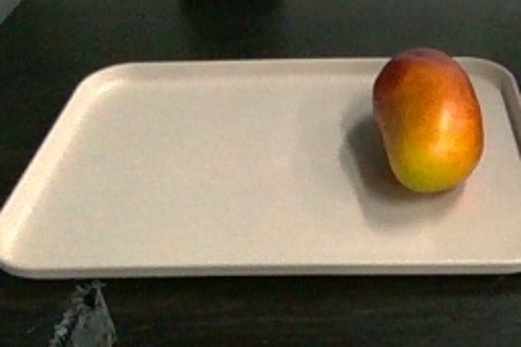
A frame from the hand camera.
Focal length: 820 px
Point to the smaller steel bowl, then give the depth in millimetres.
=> This photo doesn't show any smaller steel bowl.
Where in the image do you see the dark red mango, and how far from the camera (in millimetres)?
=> 426,122, 442 millimeters
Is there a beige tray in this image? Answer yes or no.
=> yes
